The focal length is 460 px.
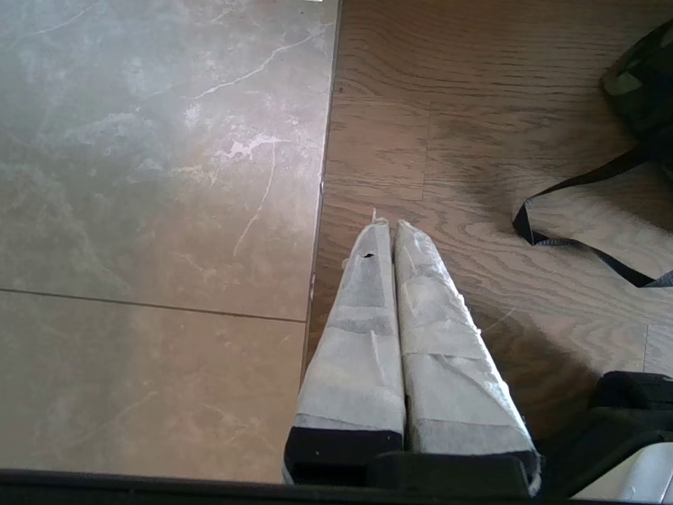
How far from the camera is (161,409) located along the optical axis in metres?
0.59

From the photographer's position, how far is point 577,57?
575 millimetres

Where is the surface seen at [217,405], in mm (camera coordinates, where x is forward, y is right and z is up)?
(584, -152, -197)

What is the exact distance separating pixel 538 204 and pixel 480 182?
0.08 meters

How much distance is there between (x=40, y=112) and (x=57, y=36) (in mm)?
102

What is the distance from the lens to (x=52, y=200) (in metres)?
0.59

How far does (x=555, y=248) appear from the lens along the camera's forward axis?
573mm

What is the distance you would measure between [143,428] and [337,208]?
0.38 meters

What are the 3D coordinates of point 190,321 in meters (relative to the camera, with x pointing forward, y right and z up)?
(0.585, -0.186, -0.089)

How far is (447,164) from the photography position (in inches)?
22.80

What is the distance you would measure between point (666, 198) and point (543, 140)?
0.17m

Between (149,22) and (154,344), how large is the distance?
415 millimetres

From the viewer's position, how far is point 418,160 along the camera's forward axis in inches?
22.85

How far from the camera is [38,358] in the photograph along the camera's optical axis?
23.36 inches

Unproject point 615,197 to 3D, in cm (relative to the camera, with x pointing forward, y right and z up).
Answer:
(57.0, 35.9, 7.1)

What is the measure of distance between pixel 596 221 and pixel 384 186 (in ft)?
0.90

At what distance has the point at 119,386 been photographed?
0.59 meters

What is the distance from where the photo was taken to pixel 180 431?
0.59 m
